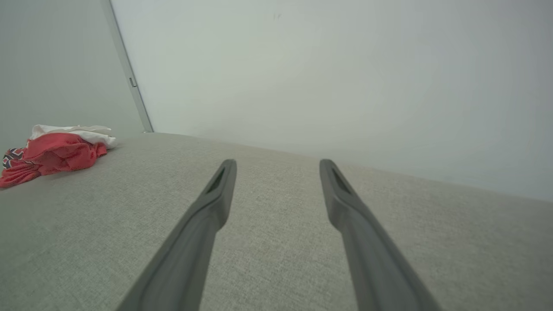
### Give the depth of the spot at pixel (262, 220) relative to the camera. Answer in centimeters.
22.9 cm.

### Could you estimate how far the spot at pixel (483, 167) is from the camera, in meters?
0.409 m.

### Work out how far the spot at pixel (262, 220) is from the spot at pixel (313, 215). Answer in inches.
2.2 in.

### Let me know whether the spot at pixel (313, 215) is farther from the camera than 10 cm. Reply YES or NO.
YES.

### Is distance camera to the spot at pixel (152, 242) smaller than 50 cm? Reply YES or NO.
YES.

